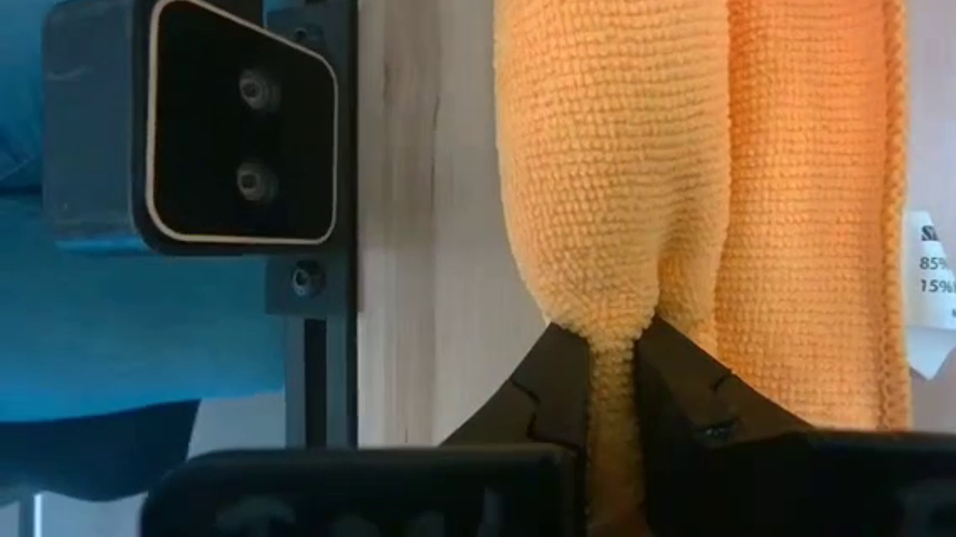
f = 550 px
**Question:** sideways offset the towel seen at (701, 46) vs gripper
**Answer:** That's 1.5 cm to the right.

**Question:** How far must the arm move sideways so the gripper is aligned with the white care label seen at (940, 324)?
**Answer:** Should be 5.4 cm to the right.

